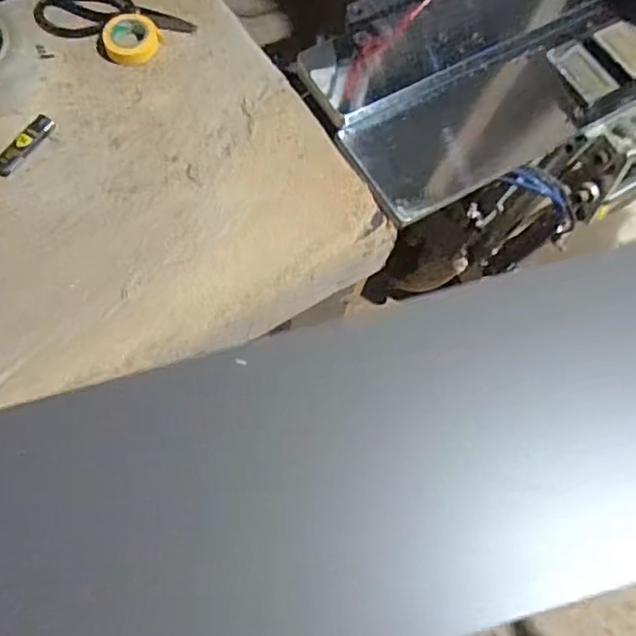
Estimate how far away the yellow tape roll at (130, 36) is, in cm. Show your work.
Edge pixels: (99, 41), (161, 41)
True size: about 7.2 cm
Apparent size = 161 - 99 = 62 px
Focal length: about 580 px
Depth = focal length * true size / apparent size = 580 * 7.2 / 62 = 67.4 cm
